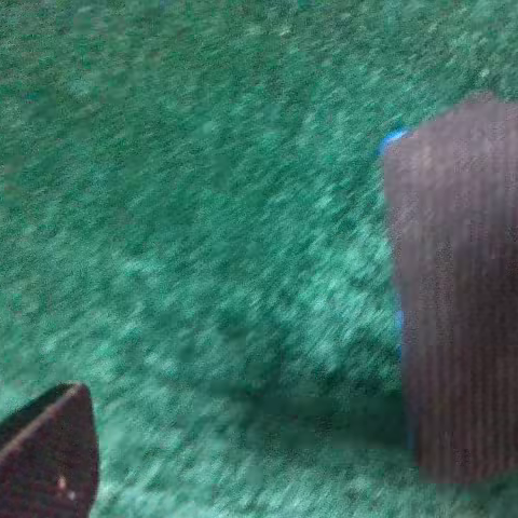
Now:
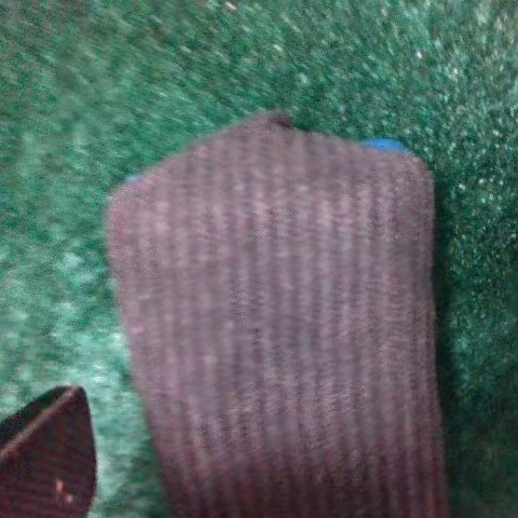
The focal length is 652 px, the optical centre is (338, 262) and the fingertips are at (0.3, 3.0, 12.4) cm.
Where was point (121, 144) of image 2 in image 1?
[367, 119]
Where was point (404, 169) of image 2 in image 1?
out of view
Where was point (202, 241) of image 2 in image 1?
[451, 170]
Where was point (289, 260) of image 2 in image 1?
[502, 181]
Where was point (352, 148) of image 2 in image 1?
out of view
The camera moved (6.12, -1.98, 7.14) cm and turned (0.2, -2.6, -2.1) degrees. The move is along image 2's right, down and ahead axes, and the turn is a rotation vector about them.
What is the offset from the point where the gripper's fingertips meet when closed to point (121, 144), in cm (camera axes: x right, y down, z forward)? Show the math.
In image 1: (367, 119)
Lens distortion: small
Corrected for the turn = (367, 119) rotated by (-0.2, 2.6, 2.1) degrees = (402, 123)
Parallax in x = 402 - 121 = 281 px
Pixels from centre = 402 - 338 = 64 px
Depth = (focal length * move right - pixels from centre * move ahead) / parallax = (652 * 6.12 - 64 * 7.14) / 281 = (3990.24 - 456.96) / 281 = 3533.28 / 281 = 12.6 cm
Right of the camera = (x - centre x) * depth / focal length = (121 - 338) * 12.6 / 652 = -4.2 cm
Down from the camera = (y - centre y) * depth / focal length = (144 - 262) * 12.6 / 652 = -2.3 cm
Offset = (right, down, depth) - fingertips = (-4.2, -2.3, 12.6) - (0.3, 3.0, 12.4) = (-4.5, -5.3, 0.2) cm
Would closing now pinch that exact spot? no
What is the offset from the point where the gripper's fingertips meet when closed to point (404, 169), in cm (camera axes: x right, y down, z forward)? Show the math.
In image 1: out of view, so can't triangulate
Depth by eye ~ 10.6 cm
Right of the camera = (x - centre x) * depth / focal length = (404 - 338) * 10.6 / 652 = 1.1 cm
Down from the camera = (y - centre y) * depth / focal length = (169 - 262) * 10.6 / 652 = -1.5 cm
Offset = (right, down, depth) - fingertips = (1.1, -1.5, 10.6) - (0.3, 3.0, 12.4) = (0.8, -4.5, -1.8) cm
Would closing now pinch that exact spot? no
